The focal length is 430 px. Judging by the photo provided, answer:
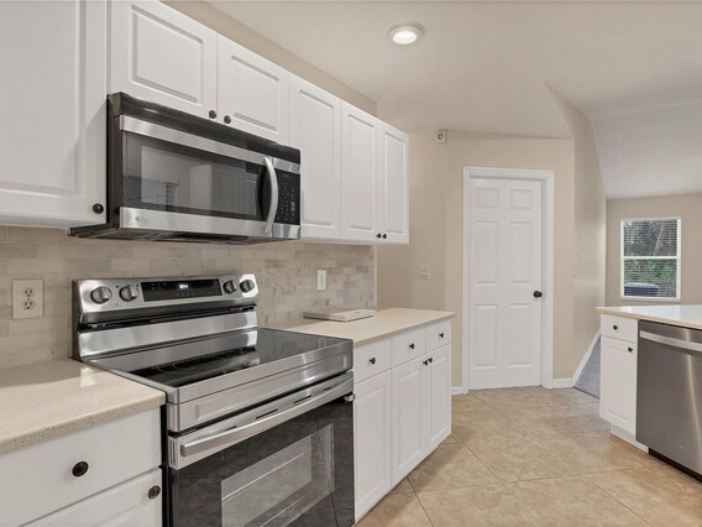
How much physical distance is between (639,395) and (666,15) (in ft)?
7.39

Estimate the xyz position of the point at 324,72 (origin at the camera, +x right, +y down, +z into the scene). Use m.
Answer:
(-0.18, -1.27, 2.86)

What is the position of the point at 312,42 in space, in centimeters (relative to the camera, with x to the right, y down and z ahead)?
(-23, -128, 250)

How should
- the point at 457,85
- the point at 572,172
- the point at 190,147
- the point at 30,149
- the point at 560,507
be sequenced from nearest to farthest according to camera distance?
the point at 30,149 < the point at 190,147 < the point at 560,507 < the point at 457,85 < the point at 572,172

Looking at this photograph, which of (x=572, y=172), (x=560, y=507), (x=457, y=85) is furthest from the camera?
(x=572, y=172)

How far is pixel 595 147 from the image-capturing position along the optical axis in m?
5.07

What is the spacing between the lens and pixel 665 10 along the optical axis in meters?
2.34

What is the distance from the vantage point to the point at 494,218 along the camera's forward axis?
13.5ft

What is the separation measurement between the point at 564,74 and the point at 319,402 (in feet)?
9.81

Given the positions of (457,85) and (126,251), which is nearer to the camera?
(126,251)

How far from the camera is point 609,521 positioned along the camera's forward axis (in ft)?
6.69

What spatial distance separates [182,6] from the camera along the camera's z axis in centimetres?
200

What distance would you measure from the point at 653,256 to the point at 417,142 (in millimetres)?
5359

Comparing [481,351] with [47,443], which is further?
[481,351]

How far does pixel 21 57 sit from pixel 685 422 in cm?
335

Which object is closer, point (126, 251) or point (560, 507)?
point (126, 251)

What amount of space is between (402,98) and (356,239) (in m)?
1.48

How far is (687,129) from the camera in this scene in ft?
14.9

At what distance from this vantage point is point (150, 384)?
120 cm

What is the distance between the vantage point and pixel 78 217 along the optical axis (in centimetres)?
126

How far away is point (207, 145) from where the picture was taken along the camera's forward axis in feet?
5.09

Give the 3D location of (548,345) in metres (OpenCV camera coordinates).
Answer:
(1.92, 0.80, 4.16)

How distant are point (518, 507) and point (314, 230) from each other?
1.74 m
